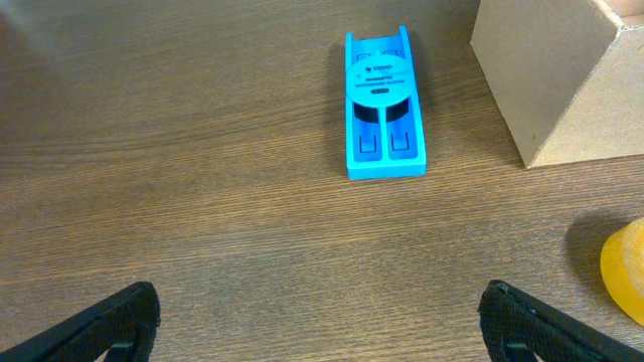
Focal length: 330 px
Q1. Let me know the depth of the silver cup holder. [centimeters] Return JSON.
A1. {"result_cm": null}

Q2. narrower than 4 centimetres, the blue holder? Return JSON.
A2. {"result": false}

